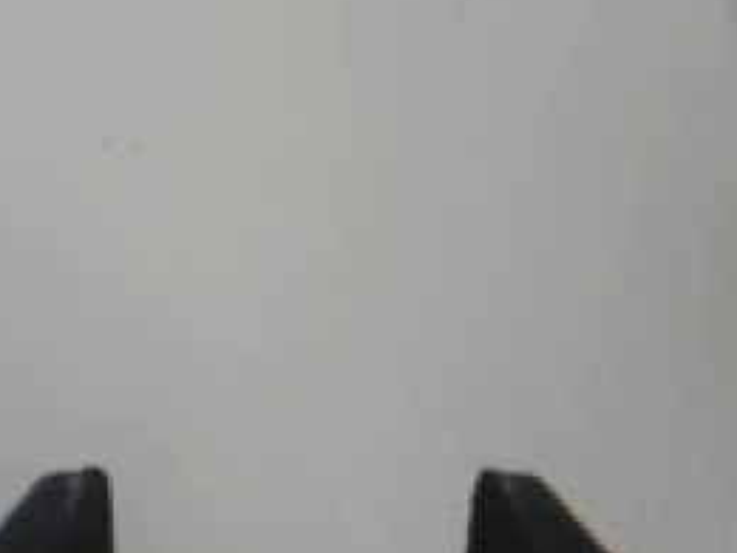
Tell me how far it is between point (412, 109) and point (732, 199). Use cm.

Approx. 11.1 cm

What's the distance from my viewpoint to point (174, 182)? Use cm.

Approx. 45.1 cm

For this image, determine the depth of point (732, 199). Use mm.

Approx. 480 mm

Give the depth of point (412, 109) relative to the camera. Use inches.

Approx. 19.2 in

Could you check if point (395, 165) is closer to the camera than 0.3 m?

No

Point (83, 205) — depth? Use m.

Approx. 0.440 m

